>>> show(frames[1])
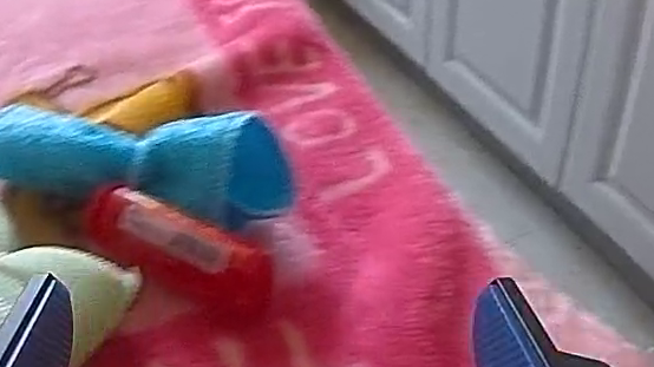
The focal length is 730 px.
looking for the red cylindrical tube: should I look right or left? Left
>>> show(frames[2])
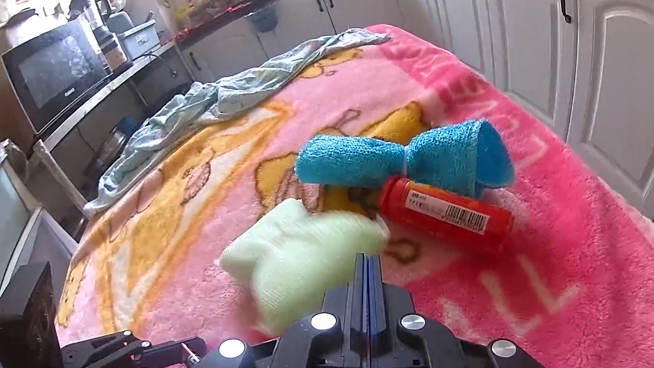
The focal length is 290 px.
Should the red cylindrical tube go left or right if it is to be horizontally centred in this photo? Left
